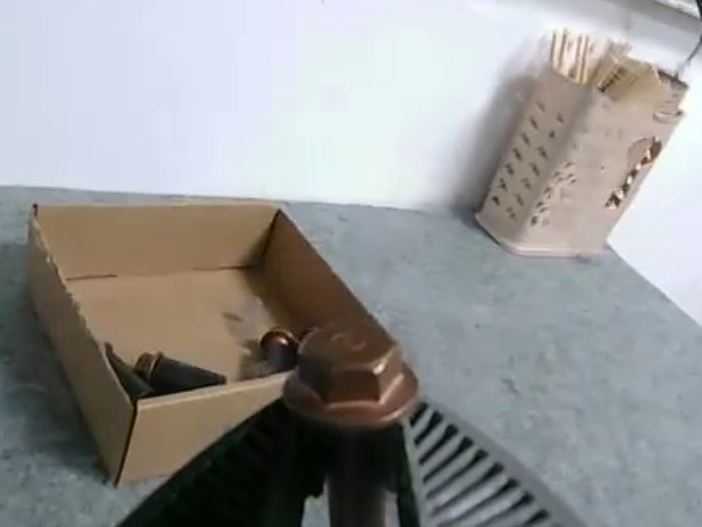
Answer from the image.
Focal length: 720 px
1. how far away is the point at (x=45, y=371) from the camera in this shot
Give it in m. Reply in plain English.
It's 0.352 meters away.
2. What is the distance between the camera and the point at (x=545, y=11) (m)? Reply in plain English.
I'd estimate 0.588 meters.
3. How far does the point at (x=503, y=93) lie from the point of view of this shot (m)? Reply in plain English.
I'd say 0.621 meters.
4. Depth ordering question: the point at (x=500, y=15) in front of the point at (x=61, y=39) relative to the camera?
no
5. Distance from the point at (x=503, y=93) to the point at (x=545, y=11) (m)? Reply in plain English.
Roughly 0.071 meters in a straight line.
